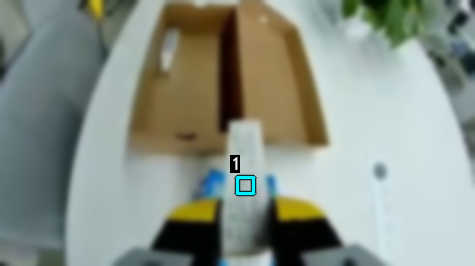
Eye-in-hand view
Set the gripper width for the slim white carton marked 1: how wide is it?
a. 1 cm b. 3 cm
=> b
